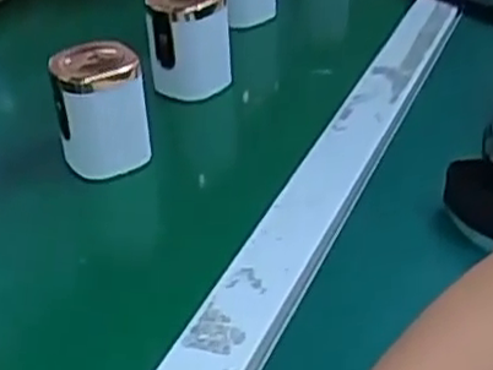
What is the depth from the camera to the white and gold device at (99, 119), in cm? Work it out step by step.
Edge pixels: (89, 42), (114, 178)
True size across the line of sight ≈ 9.1 cm
Size in pixels = √((114 - 89)² + (178 - 42)²) = 138 px
Focal length ≈ 830 px
Distance from the camera = focal length · true size / size in pixels = 830 · 9.1 / 138 = 54.7 cm
